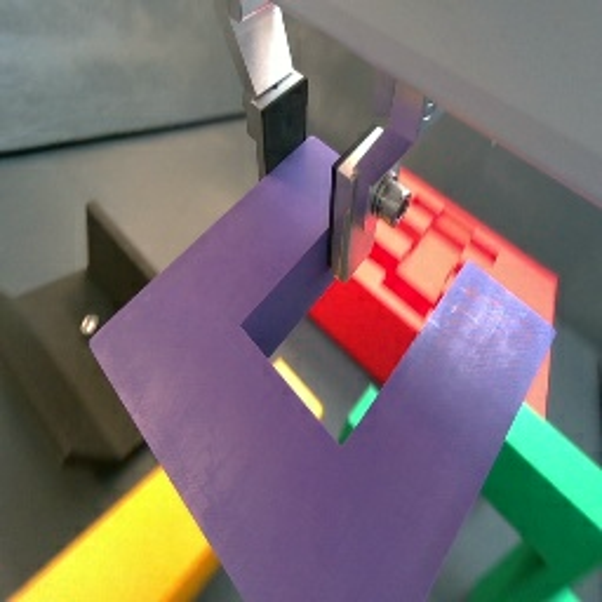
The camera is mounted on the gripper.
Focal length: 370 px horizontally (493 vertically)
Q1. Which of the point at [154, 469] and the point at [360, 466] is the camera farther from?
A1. The point at [154, 469] is further.

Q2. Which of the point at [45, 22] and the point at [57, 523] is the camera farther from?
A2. The point at [45, 22] is further.

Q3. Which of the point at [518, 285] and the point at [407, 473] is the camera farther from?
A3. The point at [518, 285] is further.

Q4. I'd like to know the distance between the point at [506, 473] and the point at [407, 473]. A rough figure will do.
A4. They're about 6 centimeters apart.

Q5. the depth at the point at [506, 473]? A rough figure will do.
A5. It's 16 centimeters away.

